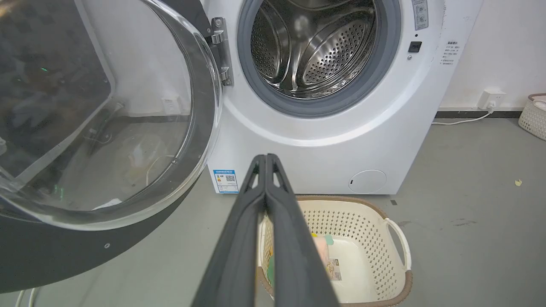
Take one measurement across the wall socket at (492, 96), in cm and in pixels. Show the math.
Real size ≈ 10.1 cm
Opposite edges: (486, 109), (496, 89)
Size in the image = √((496 − 486)² + (109 − 89)²) = 22 px
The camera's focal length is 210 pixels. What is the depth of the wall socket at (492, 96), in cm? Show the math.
Depth = focal length × real size / size in the image = 210 × 10.1 / 22 = 96.4 cm
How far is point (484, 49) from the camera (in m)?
0.86
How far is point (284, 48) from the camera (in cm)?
77.9
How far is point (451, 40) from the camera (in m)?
0.39
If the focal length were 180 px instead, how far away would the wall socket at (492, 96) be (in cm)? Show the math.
Depth = focal length × real size / size in the image = 180 × 10.1 / 22 = 82.6 cm
